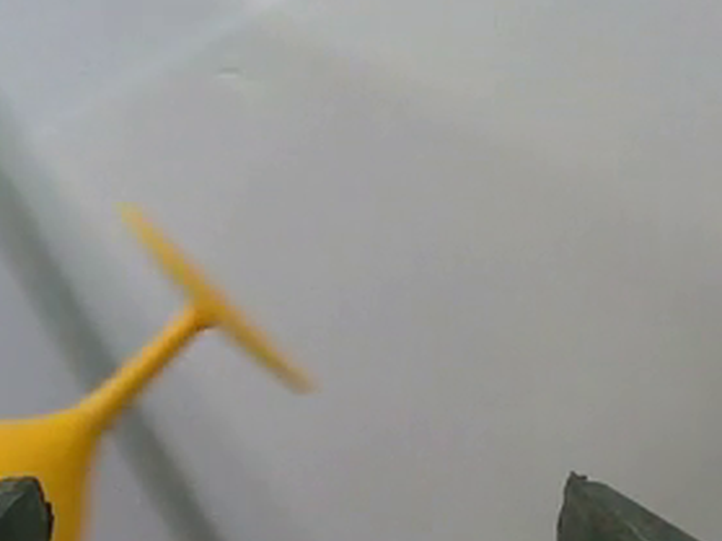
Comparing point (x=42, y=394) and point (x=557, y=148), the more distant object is point (x=42, y=394).
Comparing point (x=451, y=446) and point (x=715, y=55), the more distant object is point (x=451, y=446).
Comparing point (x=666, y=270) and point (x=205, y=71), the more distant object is point (x=205, y=71).
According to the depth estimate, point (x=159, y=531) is 93.4 cm from the camera.
